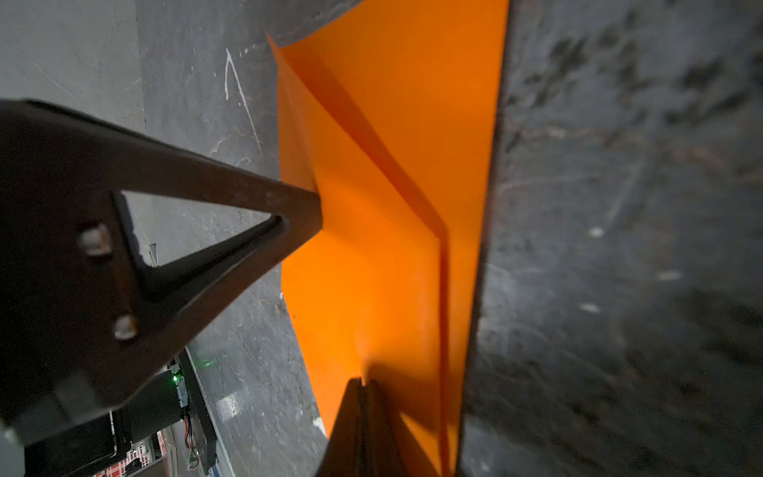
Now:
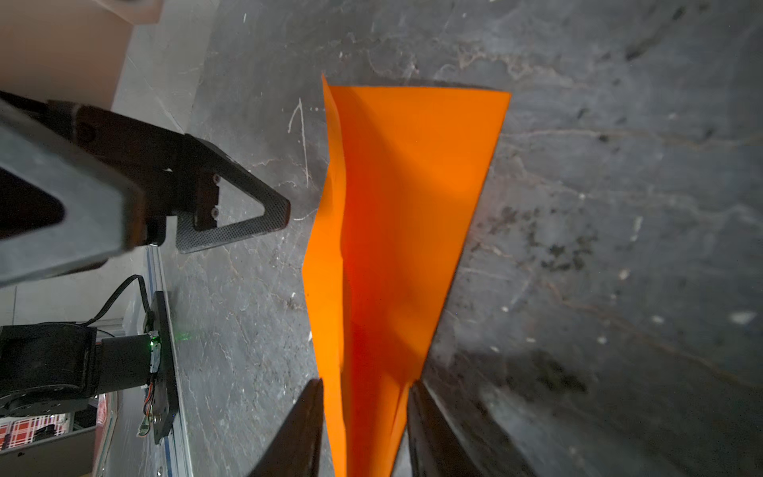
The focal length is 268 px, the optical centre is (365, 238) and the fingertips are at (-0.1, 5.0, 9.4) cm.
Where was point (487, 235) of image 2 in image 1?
[531, 112]
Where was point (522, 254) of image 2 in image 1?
[614, 117]
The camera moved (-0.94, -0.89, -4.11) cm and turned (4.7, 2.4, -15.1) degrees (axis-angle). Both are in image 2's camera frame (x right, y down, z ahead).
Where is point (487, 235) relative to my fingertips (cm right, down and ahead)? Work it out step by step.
In image 1: (531, 112)
Lens distortion: small
Corrected for the turn = (531, 112) rotated by (-4.7, -2.4, 15.1) degrees = (534, 183)
Shift in y = 183 - 235 = -52 px
Pixels from centre = 183 - 238 = -55 px
Depth = (focal length · move down - pixels from centre · move ahead) / shift = (268 · (-0.89) - (-55) · (-4.11)) / (-52) = (-238.52 - 226.05) / (-52) = -464.57 / (-52) = 8.9 cm
Right of the camera = (x - centre x) · depth / focal length = (487 - 365) · 8.9 / 268 = 4.1 cm
Down from the camera = (y - centre y) · depth / focal length = (235 - 238) · 8.9 / 268 = -0.1 cm
From the fingertips = (right, down, depth) - fingertips = (4.1, -0.1, 8.9) - (-0.1, 5.0, 9.4) = (4.2, -5.1, -0.5) cm
Between the fingers? no
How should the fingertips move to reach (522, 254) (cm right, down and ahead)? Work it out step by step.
In image 1: (614, 117)
Lens distortion: small
Corrected for the turn = (614, 117) rotated by (-4.7, -2.4, 15.1) degrees = (607, 209)
Shift in x = 607 - 522 = 85 px
Pixels from centre = 607 - 365 = 242 px
Depth = (focal length · move right - pixels from centre · move ahead) / shift = (268 · (-0.94) - 242 · (-4.11)) / 85 = (-251.92 - (-994.62)) / 85 = 742.7 / 85 = 8.7 cm
Right of the camera = (x - centre x) · depth / focal length = (522 - 365) · 8.7 / 268 = 5.1 cm
Down from the camera = (y - centre y) · depth / focal length = (254 - 238) · 8.7 / 268 = 0.5 cm
From the fingertips = (right, down, depth) - fingertips = (5.1, 0.5, 8.7) - (-0.1, 5.0, 9.4) = (5.2, -4.5, -0.7) cm
Between the fingers? no
